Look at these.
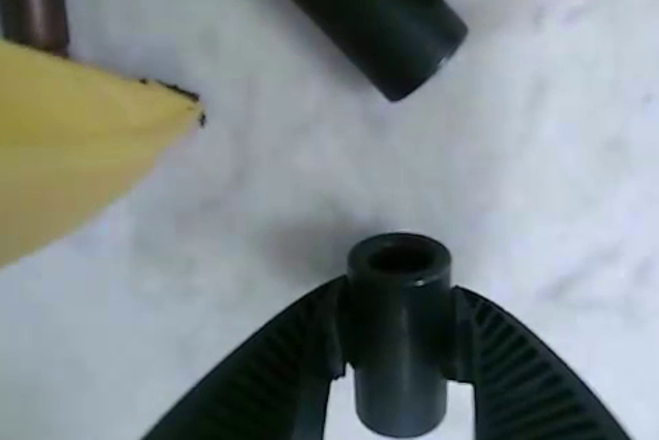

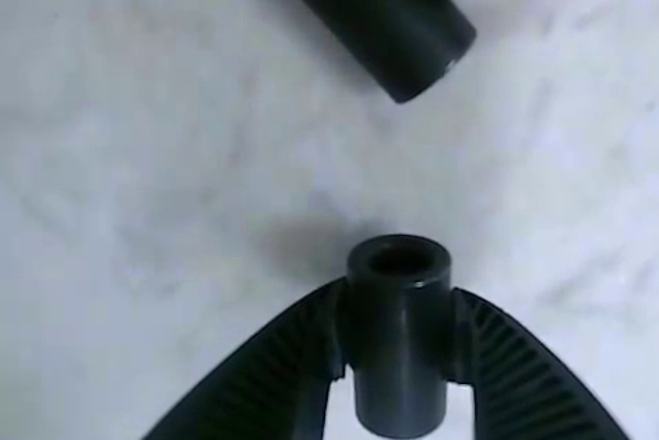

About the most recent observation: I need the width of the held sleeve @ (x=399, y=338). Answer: 1.9 cm.
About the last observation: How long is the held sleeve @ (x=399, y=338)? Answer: 3.7 cm.
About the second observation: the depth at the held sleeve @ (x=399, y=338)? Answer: 10.7 cm.
